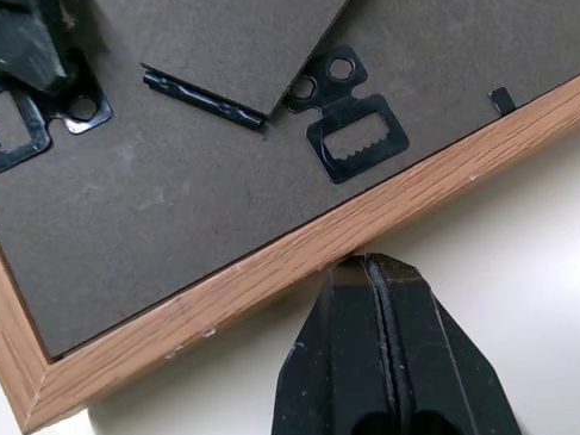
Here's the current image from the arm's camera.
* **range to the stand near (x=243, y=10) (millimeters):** 106
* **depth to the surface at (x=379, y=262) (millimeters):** 79
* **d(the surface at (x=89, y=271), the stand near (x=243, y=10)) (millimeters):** 65
